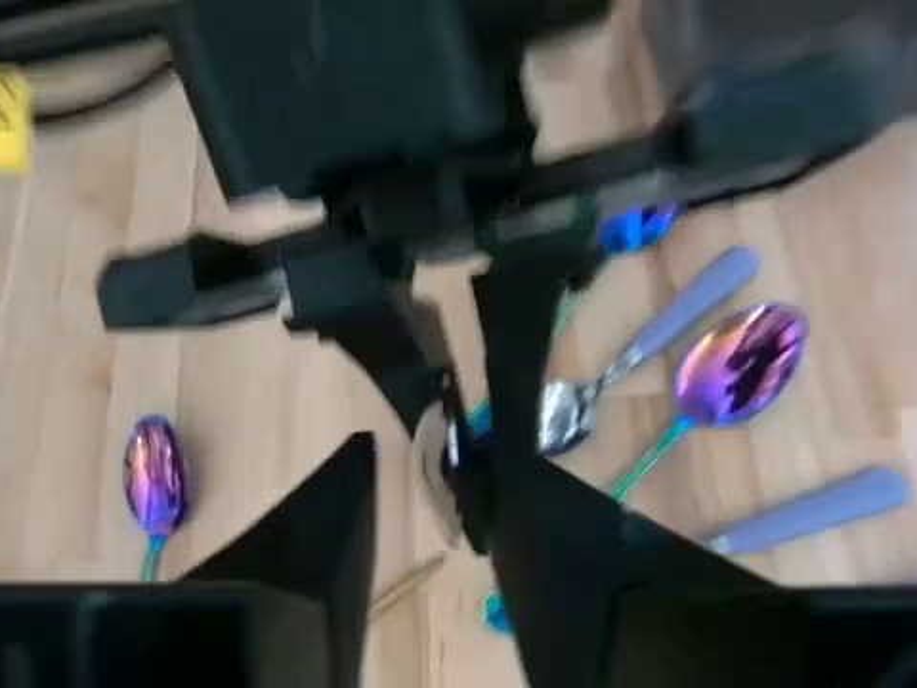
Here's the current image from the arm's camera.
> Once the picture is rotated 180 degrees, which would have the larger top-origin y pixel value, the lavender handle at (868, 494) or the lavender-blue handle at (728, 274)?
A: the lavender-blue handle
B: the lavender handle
A
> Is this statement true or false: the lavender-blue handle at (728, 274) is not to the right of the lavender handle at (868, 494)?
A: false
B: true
B
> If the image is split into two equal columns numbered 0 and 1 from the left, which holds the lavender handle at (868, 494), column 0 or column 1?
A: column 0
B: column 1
B
